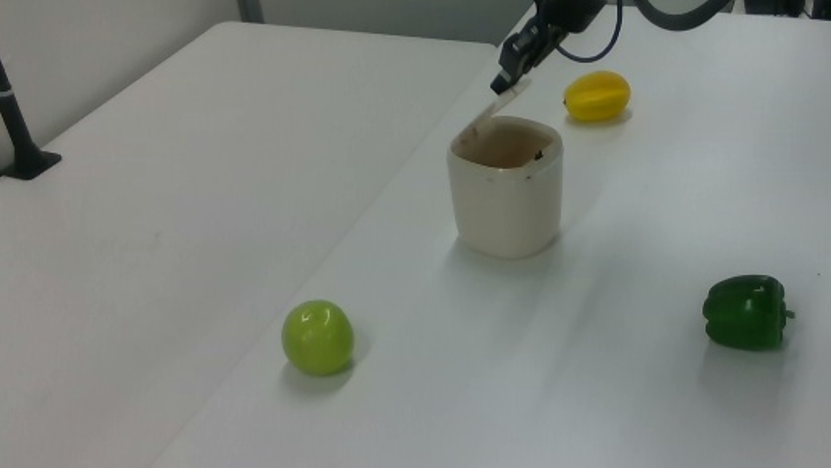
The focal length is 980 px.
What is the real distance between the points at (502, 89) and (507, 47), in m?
0.09
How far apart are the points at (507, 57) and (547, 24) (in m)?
0.06
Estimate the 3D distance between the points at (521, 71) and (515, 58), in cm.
5.2
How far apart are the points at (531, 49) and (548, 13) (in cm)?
5.2
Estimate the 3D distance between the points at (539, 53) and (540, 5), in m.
0.06
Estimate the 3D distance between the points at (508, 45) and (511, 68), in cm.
4.7
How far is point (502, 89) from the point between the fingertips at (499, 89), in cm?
2.0
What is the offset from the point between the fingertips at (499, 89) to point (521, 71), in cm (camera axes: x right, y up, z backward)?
2.5, 1.3, 4.2
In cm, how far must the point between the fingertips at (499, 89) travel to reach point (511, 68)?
6.0
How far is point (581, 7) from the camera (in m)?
1.06
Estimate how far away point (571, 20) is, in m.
1.07
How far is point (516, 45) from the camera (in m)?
1.08
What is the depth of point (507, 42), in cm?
108.4
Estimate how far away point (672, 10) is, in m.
0.92
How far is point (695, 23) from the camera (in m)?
0.93
